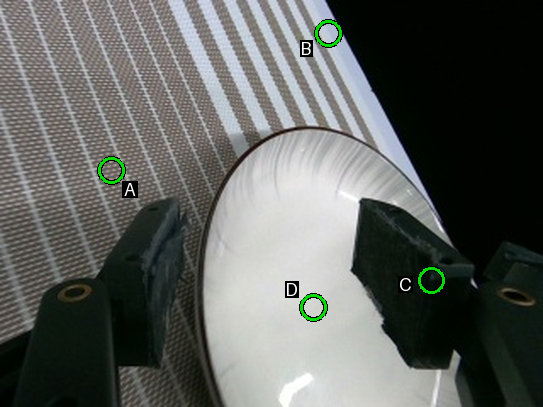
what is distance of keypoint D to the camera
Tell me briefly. Close to 18.9 cm.
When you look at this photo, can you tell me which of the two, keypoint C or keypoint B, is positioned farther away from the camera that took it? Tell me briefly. Keypoint B, by depth.
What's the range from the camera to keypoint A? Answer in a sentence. It's about 15.0 cm away.
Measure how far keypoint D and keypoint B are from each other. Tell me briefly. About 22.9 cm, straight-line.
